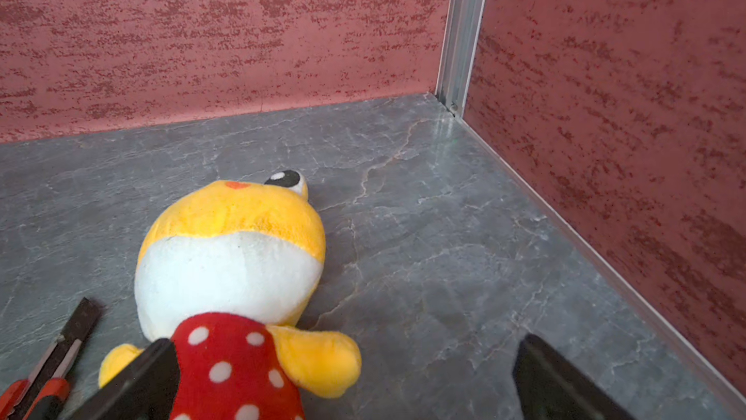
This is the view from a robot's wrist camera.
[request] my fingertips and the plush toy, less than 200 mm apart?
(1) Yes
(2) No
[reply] (1) Yes
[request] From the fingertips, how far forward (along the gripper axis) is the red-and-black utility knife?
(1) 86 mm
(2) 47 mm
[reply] (2) 47 mm
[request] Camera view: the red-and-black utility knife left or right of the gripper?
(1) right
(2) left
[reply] (2) left
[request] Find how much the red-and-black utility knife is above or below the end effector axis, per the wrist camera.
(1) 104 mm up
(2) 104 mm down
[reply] (2) 104 mm down
